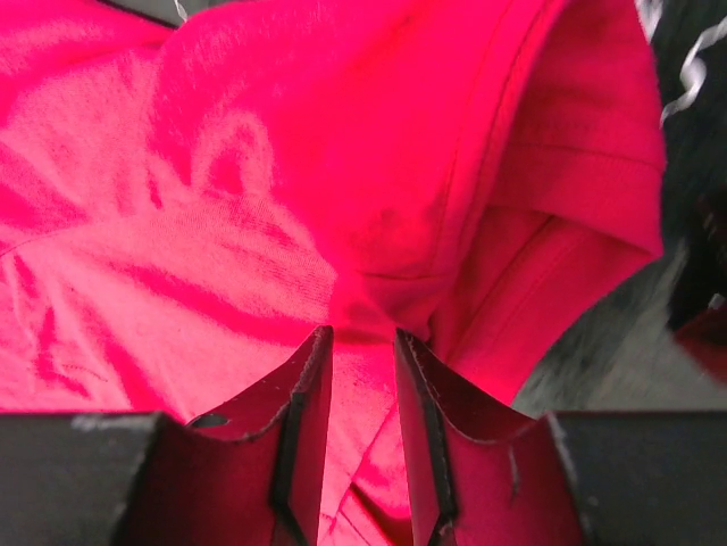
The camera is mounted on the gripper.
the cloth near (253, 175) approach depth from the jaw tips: 2.9cm.
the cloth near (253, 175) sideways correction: Left 3.3cm.
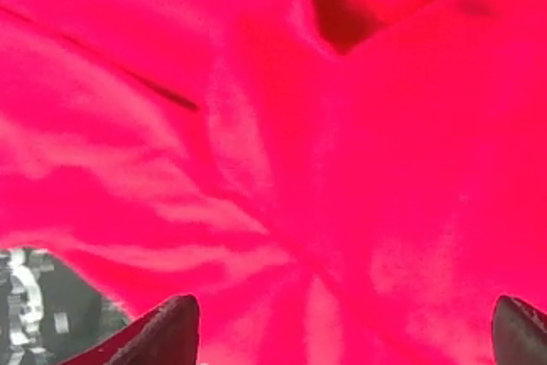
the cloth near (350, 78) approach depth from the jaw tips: 7.9cm.
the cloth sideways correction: Right 0.2cm.
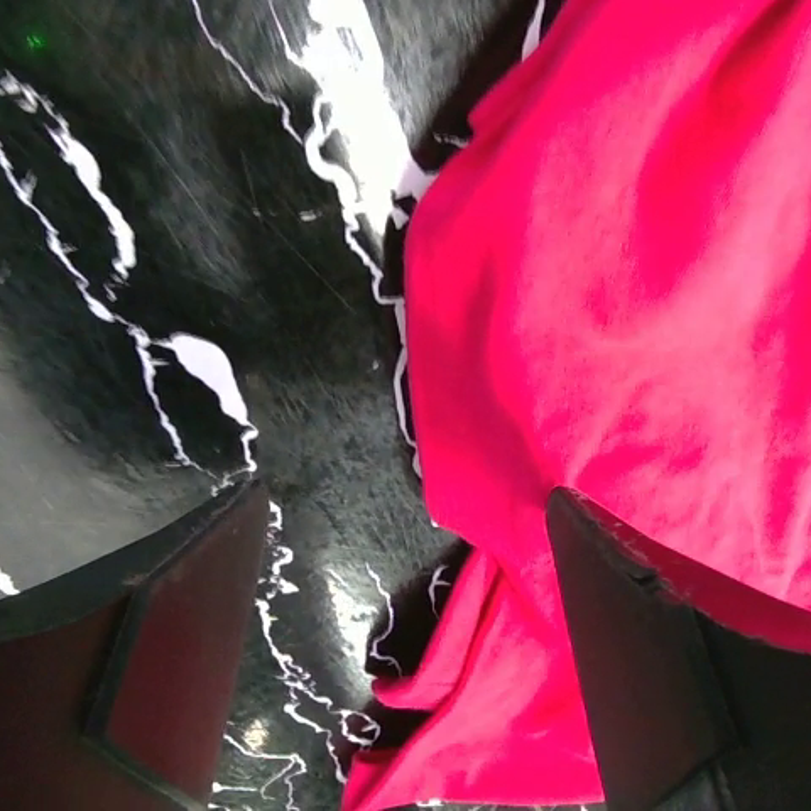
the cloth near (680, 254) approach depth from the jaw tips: 3.5cm.
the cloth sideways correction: Right 5.9cm.
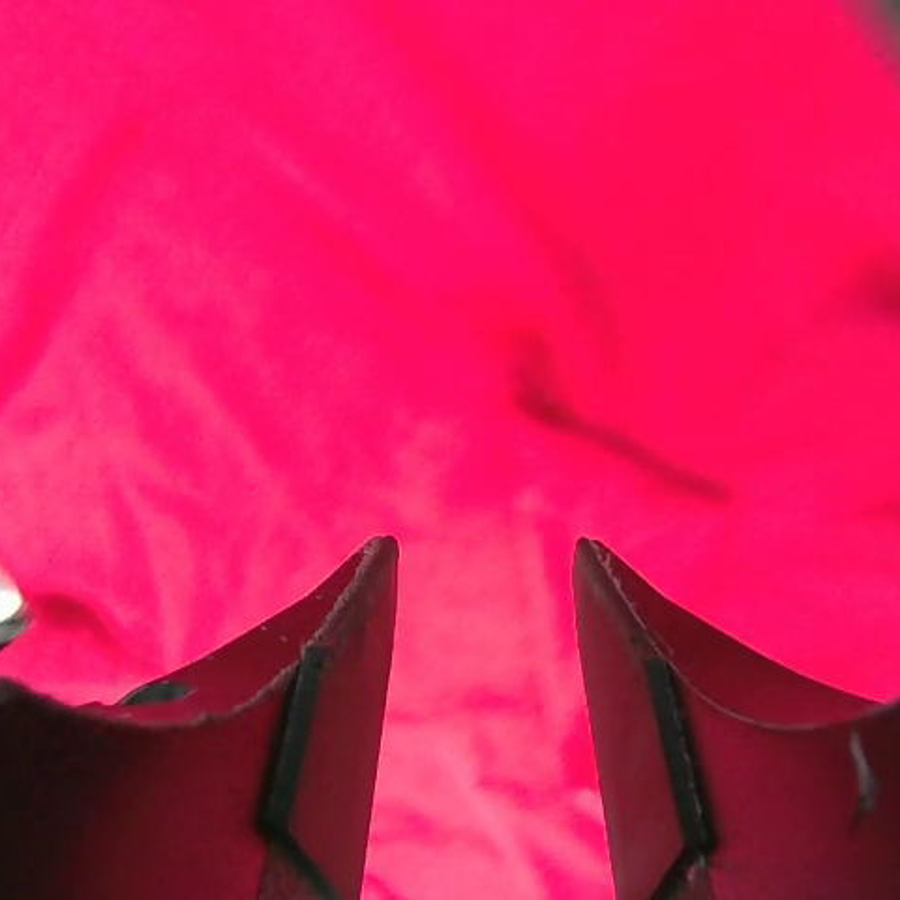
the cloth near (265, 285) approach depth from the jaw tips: 8.5cm.
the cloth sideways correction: Left 6.0cm.
